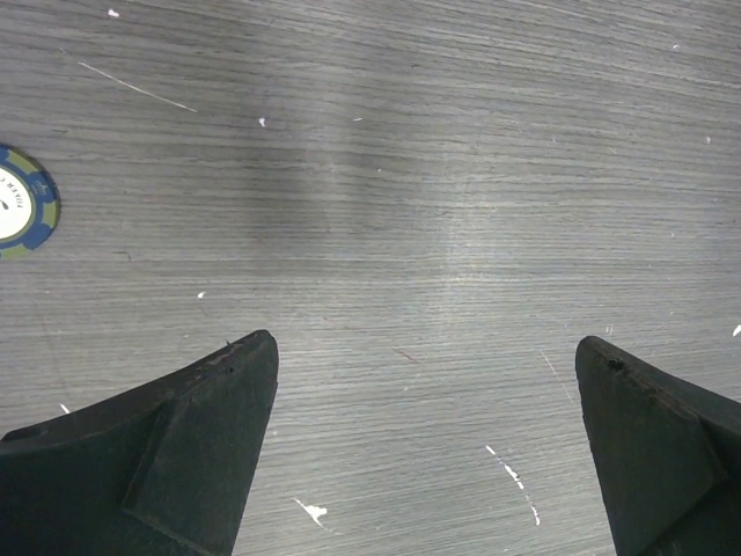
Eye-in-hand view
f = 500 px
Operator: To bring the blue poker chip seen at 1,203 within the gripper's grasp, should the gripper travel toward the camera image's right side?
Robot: no
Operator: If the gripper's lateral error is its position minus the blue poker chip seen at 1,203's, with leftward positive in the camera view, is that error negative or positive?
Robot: negative
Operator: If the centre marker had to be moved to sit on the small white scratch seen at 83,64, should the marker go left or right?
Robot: left
